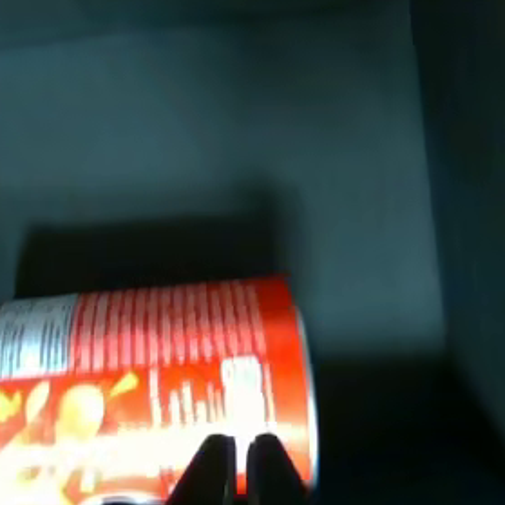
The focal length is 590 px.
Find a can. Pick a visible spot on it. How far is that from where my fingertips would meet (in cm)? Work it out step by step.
Where the fingertips would meet: pixel (232, 464), depth: about 9.5 cm
Can: pixel (127, 402), depth: about 15.0 cm
Ahead = object depth - fingertip depth = 15.0 - 9.5 = 5.5 cm
Right of the fingertips: about -2.7 cm
Down from the fingertips: about 0.4 cm
Straight-line distance = sqrt(ahead^2 + right^2 + down^2) = sqrt(5.5^2 + (-2.7)^2 + 0.4^2) = 6.1 cm
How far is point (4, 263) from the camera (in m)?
0.216
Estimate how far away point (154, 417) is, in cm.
15.0
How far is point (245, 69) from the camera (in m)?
0.216
